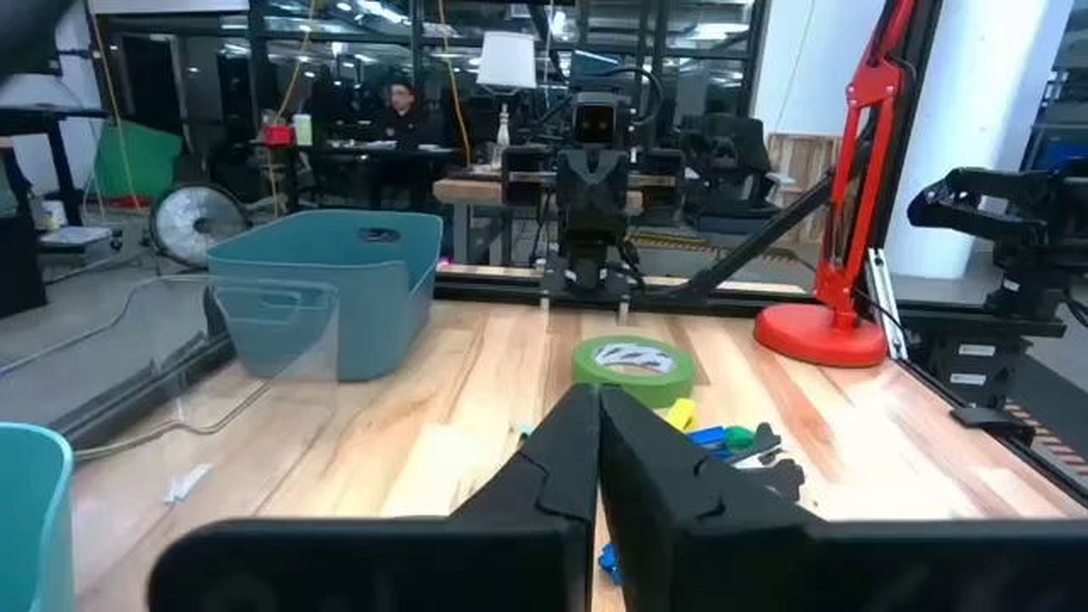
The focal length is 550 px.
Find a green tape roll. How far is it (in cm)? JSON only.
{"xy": [606, 351], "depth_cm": 57.6}
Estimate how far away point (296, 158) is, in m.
3.929
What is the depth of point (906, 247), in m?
3.960
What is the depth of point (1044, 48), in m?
3.644
